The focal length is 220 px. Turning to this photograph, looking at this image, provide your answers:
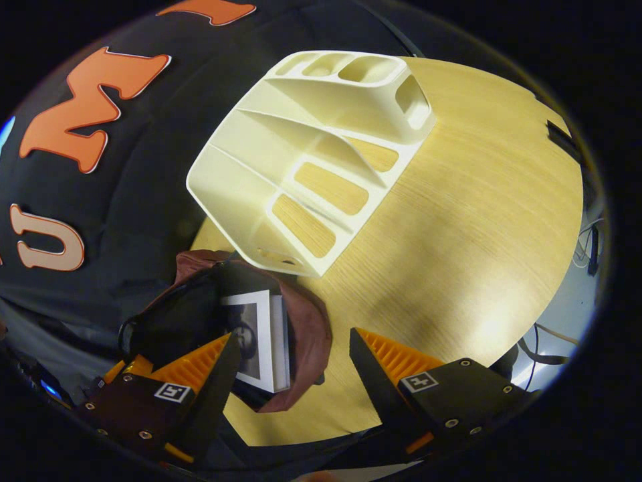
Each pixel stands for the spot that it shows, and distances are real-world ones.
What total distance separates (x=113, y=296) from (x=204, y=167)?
664 millimetres

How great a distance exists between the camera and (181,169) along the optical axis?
0.456 metres

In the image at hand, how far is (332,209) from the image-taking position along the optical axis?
32.8 centimetres

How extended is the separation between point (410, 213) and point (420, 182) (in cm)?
5.2

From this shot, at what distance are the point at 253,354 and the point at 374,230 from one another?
25.9cm

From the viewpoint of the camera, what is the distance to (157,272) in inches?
22.67

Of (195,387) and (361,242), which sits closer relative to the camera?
(195,387)

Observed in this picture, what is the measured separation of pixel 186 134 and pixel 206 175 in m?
0.245

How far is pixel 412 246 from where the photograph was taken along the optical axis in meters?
0.246

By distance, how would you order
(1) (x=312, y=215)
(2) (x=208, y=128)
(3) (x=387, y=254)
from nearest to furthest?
1. (3) (x=387, y=254)
2. (1) (x=312, y=215)
3. (2) (x=208, y=128)

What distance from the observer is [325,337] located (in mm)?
265

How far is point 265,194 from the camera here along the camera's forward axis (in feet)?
1.300

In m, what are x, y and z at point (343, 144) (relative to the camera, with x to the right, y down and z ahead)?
(0.027, -0.113, 0.203)

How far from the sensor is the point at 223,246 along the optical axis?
50.5cm

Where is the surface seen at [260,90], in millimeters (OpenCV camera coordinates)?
(-85, -290, 265)

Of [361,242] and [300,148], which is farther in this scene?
[300,148]

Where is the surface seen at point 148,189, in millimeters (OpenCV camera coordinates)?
(-444, -161, 415)

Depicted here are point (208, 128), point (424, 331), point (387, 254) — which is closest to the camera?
point (424, 331)

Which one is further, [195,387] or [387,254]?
[387,254]

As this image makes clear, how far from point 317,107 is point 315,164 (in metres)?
0.121

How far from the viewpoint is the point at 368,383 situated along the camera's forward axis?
98 millimetres

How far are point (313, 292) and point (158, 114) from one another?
538 millimetres

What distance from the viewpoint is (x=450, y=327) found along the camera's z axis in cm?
19.4
